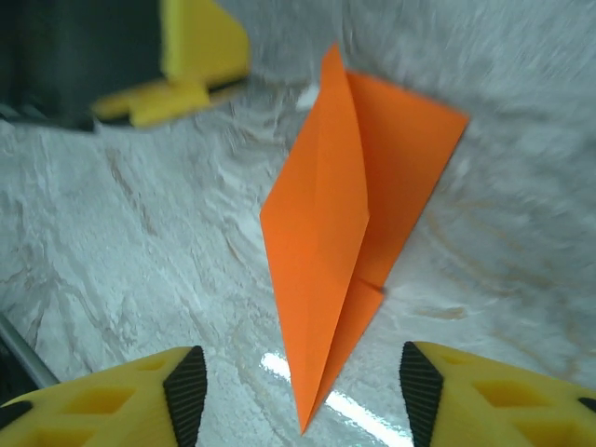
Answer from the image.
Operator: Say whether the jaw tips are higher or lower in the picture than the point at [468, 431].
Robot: The jaw tips are higher in the picture.
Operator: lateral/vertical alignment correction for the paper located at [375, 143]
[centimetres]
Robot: About 4.2cm right and 2.6cm up.
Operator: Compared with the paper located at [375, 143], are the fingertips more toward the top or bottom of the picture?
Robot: The fingertips are closer to the bottom edge than the paper located at [375, 143].
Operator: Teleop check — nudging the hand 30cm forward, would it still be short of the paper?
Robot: No.
